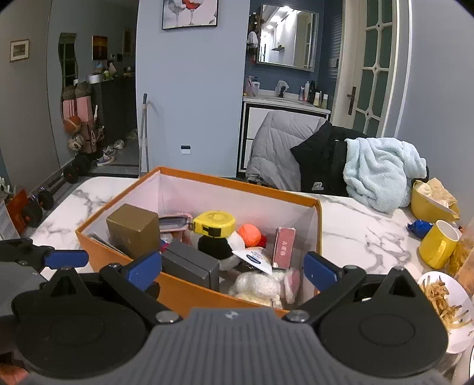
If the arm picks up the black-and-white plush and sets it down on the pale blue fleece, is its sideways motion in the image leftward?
no
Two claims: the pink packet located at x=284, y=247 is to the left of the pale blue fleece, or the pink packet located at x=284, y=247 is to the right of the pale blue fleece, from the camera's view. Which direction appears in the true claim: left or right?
left
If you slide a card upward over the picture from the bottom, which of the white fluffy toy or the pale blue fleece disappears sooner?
the white fluffy toy
